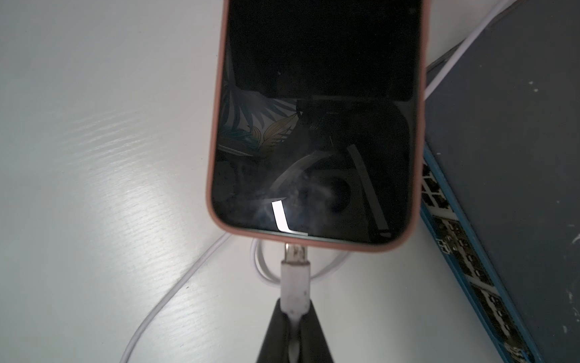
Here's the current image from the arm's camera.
1. Ranking the phone seen at <318, 104> and the surface at <495, 141> by distance from the camera, which comes out farther?
the surface at <495, 141>
2. Give me the depth of the dark grey network switch seen at <533, 138>.
16.3 cm
3. Is the surface at <484, 266> further away from the camera than the surface at <283, 156>? Reply YES or NO.
YES
4. Range to the surface at <105, 114>?
15.5 cm
5. Which sits closer to the camera, the surface at <412, 144> or the surface at <155, 264>, in this frame?
the surface at <412, 144>
